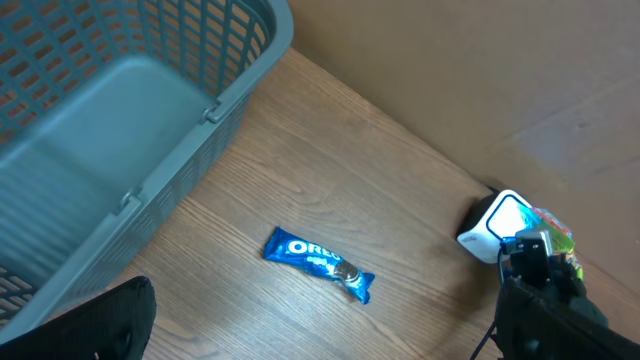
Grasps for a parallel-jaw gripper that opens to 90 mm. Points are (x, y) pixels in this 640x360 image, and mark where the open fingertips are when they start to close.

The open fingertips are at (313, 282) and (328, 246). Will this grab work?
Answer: Yes

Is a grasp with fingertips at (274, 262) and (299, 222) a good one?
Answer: No

